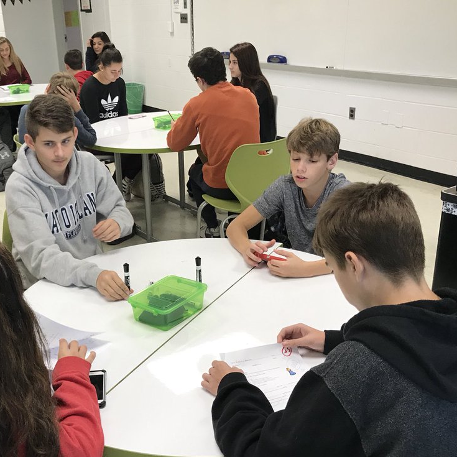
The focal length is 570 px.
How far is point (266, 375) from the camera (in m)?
1.284
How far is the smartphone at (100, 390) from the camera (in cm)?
126.1
